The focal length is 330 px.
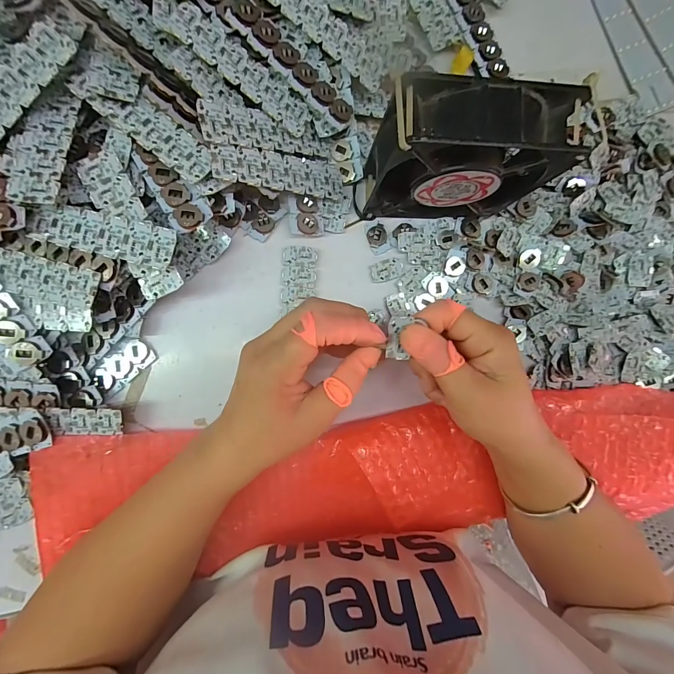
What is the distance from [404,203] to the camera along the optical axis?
26.7cm

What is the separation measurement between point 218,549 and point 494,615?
211 mm

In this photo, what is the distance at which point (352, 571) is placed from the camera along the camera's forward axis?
206 millimetres

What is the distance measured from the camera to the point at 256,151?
0.249 meters

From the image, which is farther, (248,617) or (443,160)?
(443,160)

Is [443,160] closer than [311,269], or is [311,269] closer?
[443,160]

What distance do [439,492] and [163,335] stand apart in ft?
0.883

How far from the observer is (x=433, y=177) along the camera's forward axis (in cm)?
22.5

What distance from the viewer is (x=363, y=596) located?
7.47 inches

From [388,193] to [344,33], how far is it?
12.9 cm

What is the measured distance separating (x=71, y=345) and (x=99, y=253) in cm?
8.6

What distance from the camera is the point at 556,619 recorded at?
25.3 centimetres

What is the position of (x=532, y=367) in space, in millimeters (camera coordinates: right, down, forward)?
(182, 29, 304)

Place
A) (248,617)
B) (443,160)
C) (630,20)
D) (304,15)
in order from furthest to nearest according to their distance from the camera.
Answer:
(630,20) > (304,15) > (443,160) > (248,617)

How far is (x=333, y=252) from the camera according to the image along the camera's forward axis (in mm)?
297

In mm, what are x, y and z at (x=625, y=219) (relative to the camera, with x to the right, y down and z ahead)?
(265, -108, 299)

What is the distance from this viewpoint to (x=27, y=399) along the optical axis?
0.800ft

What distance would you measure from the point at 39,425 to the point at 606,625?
447mm

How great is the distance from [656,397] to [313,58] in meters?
0.418

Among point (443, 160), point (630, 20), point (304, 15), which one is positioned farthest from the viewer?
point (630, 20)

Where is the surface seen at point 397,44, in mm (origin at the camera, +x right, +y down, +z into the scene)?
(52, -251, 280)

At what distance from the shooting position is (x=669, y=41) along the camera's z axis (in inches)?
12.75

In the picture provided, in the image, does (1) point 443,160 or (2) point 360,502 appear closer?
(1) point 443,160
